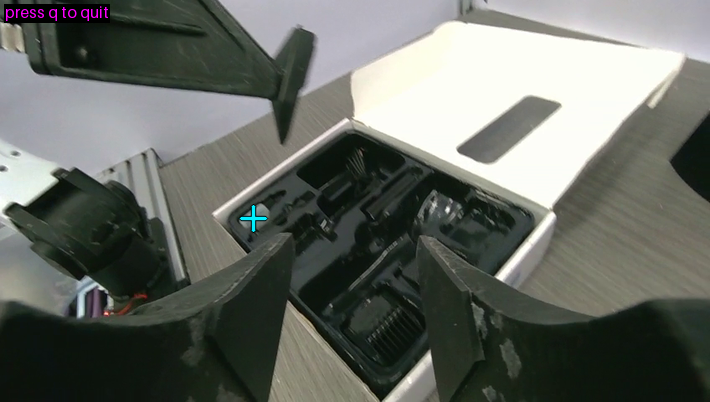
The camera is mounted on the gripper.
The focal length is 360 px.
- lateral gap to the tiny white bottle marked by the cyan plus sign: 0.109 m left
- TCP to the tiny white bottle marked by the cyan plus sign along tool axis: 0.152 m
